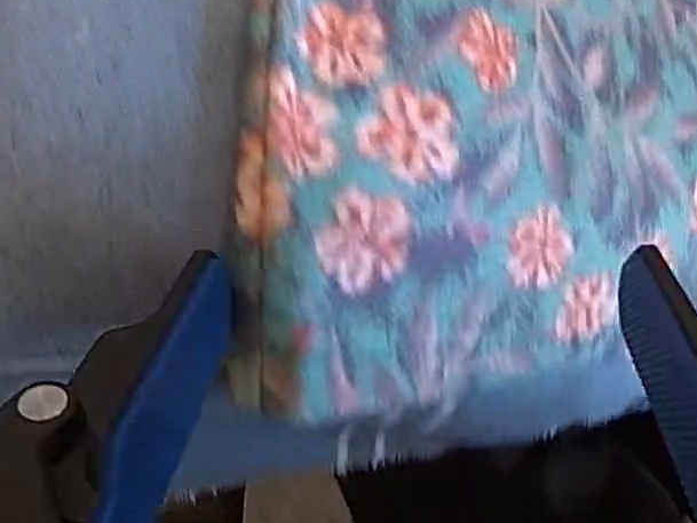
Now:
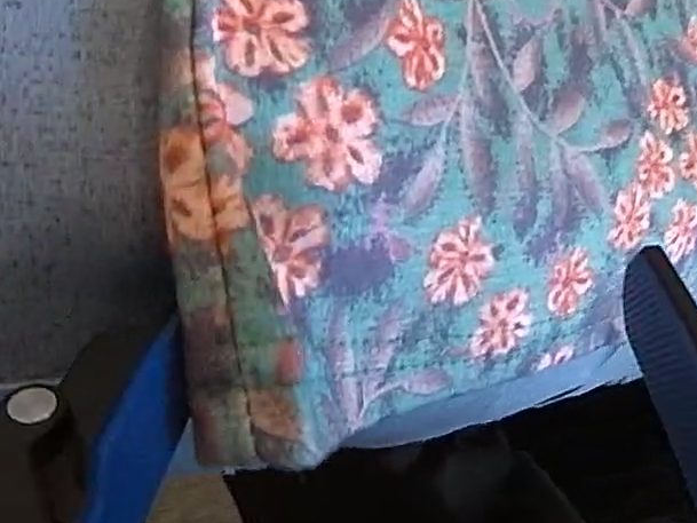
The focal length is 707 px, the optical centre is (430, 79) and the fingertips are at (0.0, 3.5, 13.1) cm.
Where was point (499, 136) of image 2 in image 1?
[573, 131]
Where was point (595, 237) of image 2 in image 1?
[675, 223]
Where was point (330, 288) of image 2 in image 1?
[417, 272]
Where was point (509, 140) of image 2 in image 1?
[583, 134]
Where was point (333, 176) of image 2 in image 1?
[414, 171]
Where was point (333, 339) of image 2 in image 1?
[418, 319]
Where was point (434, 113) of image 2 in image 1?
[508, 112]
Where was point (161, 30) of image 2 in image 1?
[248, 51]
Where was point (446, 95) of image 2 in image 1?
[520, 95]
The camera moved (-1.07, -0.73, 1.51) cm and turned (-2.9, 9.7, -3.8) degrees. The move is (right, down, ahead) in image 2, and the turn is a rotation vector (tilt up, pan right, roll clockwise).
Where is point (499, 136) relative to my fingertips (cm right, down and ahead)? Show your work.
Match in image 1: (573, 131)
Lens distortion: small
With the camera's turn undone = (573, 131) rotated by (2.9, -9.7, 3.8) degrees = (449, 100)
Parallax in x = 449 − 499 = -50 px
Pixels from centre = 449 − 430 = 19 px
Depth = (focal length × move right − pixels from centre × move ahead) / parallax = (707 × (-1.07) − 19 × 1.51) / (-50) = (-756.49 − 28.69) / (-50) = -785.18 / (-50) = 15.7 cm
Right of the camera = (x − centre x) × depth / focal length = (499 − 430) × 15.7 / 707 = 1.5 cm
Down from the camera = (y − centre y) × depth / focal length = (136 − 79) × 15.7 / 707 = 1.3 cm
From the fingertips = (right, down, depth) − fingertips = (1.5, 1.3, 15.7) − (0.0, 3.5, 13.1) = (1.5, -2.2, 2.6) cm
Between the fingers? no
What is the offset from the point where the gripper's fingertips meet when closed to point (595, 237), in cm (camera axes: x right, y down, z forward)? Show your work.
Match in image 1: (675, 223)
Lens distortion: too large to triangulate
Depth by eye ≈ 17.7 cm
Right of the camera ≈ 4.3 cm
Down from the camera ≈ 4.1 cm
From the fingertips = (right, down, depth) − fingertips = (4.3, 4.1, 17.7) − (0.0, 3.5, 13.1) = (4.3, 0.6, 4.6) cm
Between the fingers? no
